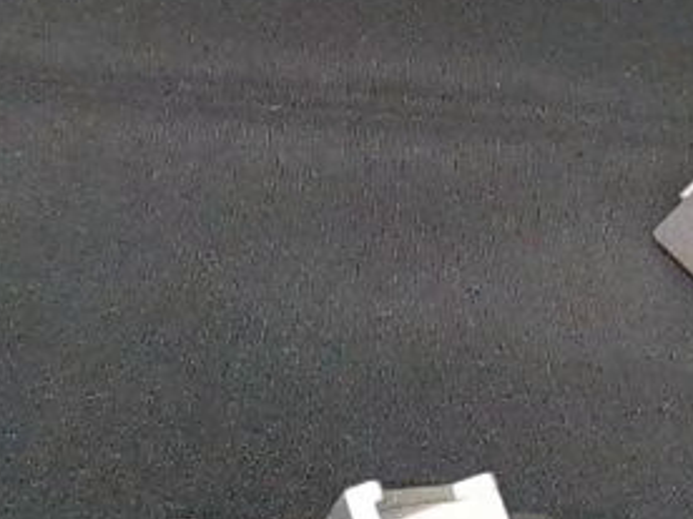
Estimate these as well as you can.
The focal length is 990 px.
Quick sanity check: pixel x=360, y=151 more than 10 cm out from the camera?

Yes

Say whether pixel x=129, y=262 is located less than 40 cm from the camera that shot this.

Yes

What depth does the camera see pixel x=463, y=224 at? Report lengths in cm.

24 cm

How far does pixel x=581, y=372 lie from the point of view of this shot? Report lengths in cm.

23 cm

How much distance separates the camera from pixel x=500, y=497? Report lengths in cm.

21 cm

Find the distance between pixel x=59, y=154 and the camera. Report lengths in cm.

23 cm

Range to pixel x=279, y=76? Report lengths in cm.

25 cm

